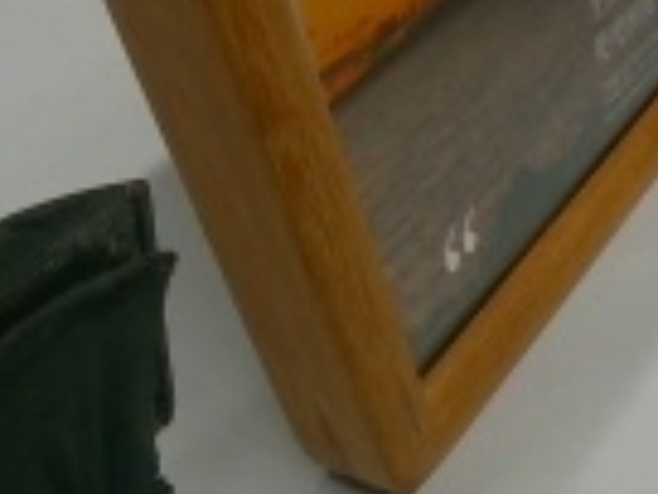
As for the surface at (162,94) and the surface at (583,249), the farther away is the surface at (583,249).
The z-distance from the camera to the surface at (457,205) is 178 mm.
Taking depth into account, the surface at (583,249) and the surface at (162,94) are 92 mm apart.
